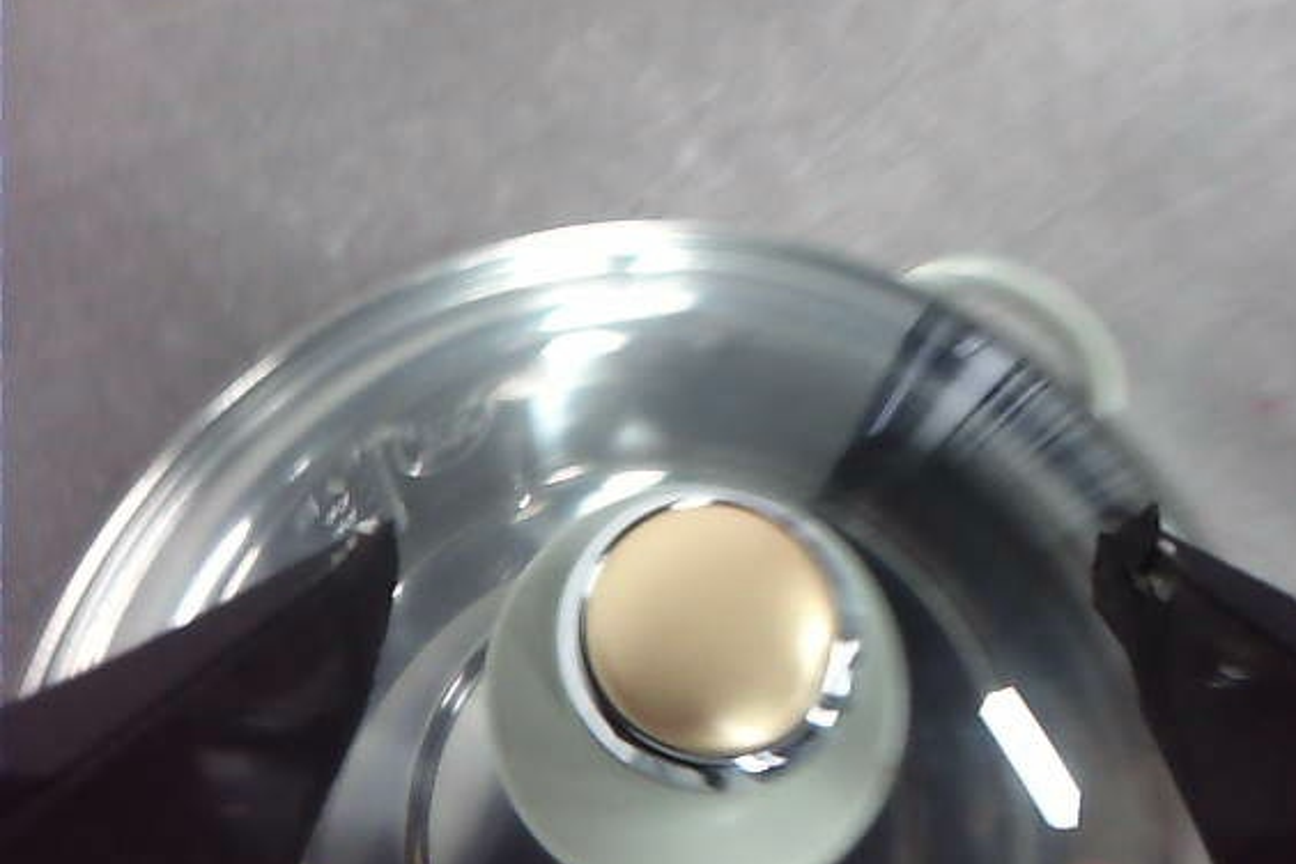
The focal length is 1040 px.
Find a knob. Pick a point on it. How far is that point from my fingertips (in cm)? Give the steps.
Where the fingertips would meet: at (751, 552), depth ≈ 13.3 cm
Knob: at (706, 635), depth ≈ 16.0 cm
Ahead = object depth − fingertip depth = 16.0 − 13.3 = 2.7 cm
Right of the fingertips ≈ -0.7 cm
Down from the fingertips ≈ 1.8 cm
Distance = √(ahead² + right² + down²) = √(2.7² + (-0.7)² + 1.8²) = 3.3 cm
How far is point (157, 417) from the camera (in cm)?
37.8
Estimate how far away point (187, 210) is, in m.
0.428
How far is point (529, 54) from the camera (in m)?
0.502
